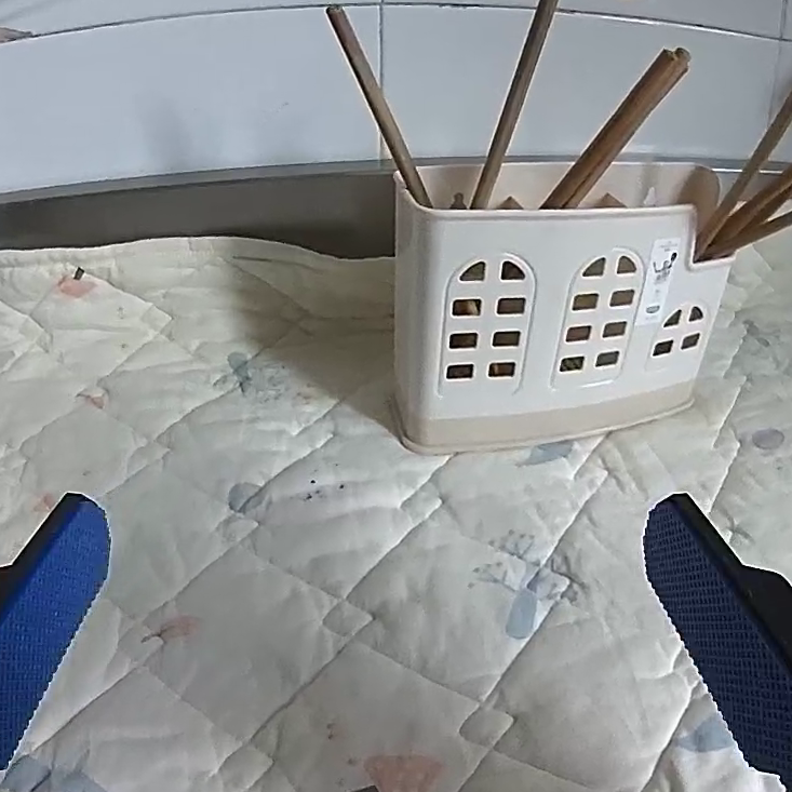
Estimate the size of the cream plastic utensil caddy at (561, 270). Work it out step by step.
Physical size ≈ 15.6 cm
Endpoints: (560, 164), (565, 438)
Apparent size = √((565 − 560)² + (438 − 164)²) = 274 px
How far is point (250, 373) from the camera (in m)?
0.422
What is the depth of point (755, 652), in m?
0.070
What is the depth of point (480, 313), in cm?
32.2
